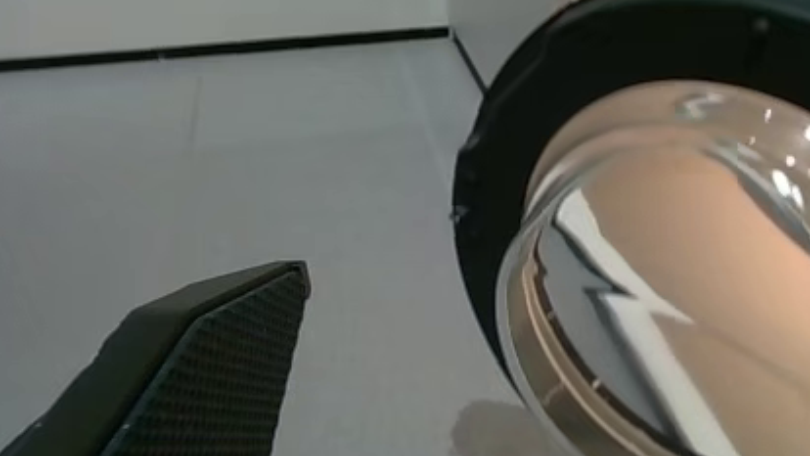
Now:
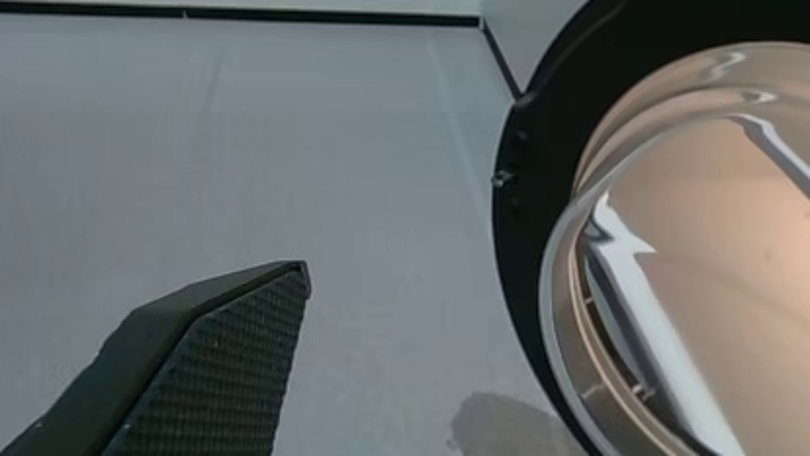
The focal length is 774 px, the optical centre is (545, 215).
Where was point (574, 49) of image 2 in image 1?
[509, 94]
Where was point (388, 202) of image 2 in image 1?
[373, 223]
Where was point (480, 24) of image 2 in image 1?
[449, 34]
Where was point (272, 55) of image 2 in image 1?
[250, 88]
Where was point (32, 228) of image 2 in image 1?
[35, 285]
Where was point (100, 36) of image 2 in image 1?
[80, 86]
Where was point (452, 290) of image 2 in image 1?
[442, 303]
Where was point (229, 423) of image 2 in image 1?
on the gripper
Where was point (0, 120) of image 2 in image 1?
out of view
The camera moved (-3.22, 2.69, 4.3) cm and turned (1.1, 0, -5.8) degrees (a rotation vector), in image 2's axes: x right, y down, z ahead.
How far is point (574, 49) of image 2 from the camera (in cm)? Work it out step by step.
Same point in image 1: (509, 94)
Lens distortion: small
Corrected for the turn = (509, 94) rotated by (-1.1, 0, 5.8) degrees = (521, 106)
Disparity in y = 106 - 49 = 57 px
Pixels from centre = 106 - 215 = -109 px
Depth = (focal length × move down - pixels from centre × move ahead) / disparity = (774 × 2.69 - (-109) × 4.3) / 57 = (2082.06 - (-468.7)) / 57 = 2550.76 / 57 = 44.8 cm
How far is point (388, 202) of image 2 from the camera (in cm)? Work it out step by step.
Same point in image 1: (373, 223)
Lens distortion: small
Corrected for the turn = (373, 223) rotated by (-1.1, 0, 5.8) degrees = (372, 220)
Disparity in y = 220 - 202 = 18 px
Pixels from centre = 220 - 215 = 5 px
Depth = (focal length × move down - pixels from centre × move ahead) / disparity = (774 × 2.69 - 5 × 4.3) / 18 = (2082.06 - 21.5) / 18 = 2060.56 / 18 = 114.5 cm
